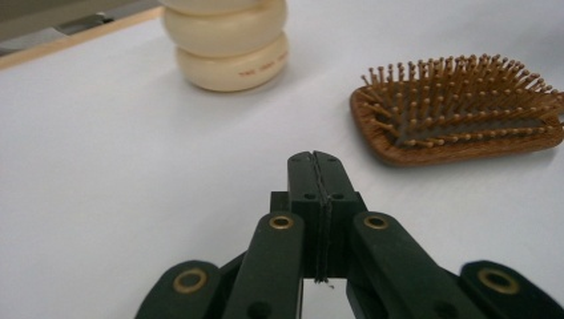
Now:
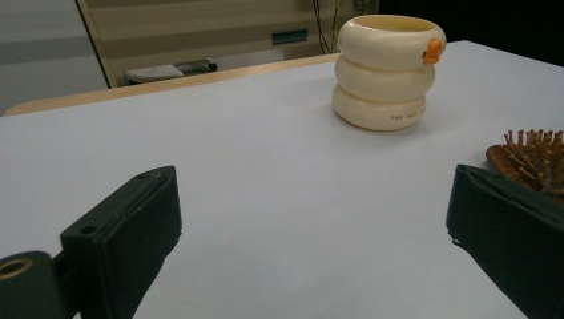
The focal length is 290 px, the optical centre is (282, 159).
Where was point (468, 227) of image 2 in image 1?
on the gripper
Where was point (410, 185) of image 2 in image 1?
[262, 162]
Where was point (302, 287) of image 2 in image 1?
out of view
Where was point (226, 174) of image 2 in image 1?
[24, 203]
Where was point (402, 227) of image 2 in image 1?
[242, 227]
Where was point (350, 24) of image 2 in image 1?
out of view
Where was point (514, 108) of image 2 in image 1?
[393, 30]
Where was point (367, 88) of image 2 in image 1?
[198, 43]
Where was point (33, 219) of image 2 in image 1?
out of view
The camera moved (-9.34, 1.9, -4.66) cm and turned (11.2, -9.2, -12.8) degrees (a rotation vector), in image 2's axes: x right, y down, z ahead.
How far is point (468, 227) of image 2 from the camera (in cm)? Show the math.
Same point in image 1: it moves with the camera, so can't triangulate
Depth ≈ 8.1 cm
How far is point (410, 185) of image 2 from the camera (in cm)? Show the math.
Same point in image 1: (262, 162)
Lens distortion: small
With the camera's turn undone = (262, 162) rotated by (-11.2, 9.2, 12.8) degrees = (302, 220)
Parallax in x = 302 - 410 = -108 px
Pixels from centre = 302 - 282 = 20 px
Depth = (focal length × move right - pixels from centre × move ahead) / parallax = (290 × (-9.34) - 20 × (-4.66)) / (-108) = (-2708.6 - (-93.2)) / (-108) = -2615.4 / (-108) = 24.2 cm
